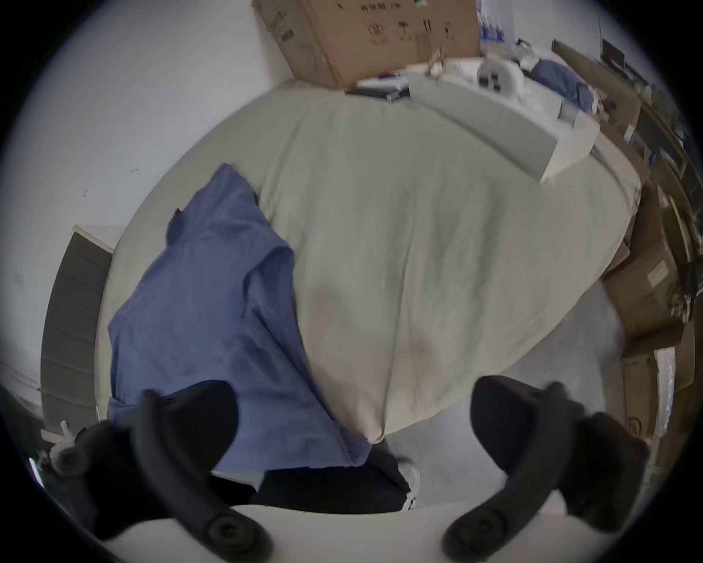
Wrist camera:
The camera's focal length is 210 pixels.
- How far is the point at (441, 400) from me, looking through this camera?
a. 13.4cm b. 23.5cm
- a.
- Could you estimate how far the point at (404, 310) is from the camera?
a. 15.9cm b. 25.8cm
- a.
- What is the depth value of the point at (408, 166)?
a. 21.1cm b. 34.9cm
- a.
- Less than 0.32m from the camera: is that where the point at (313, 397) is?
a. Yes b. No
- a.
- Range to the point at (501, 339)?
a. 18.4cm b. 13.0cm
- b.
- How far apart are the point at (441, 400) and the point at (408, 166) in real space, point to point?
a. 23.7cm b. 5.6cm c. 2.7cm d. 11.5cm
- a.
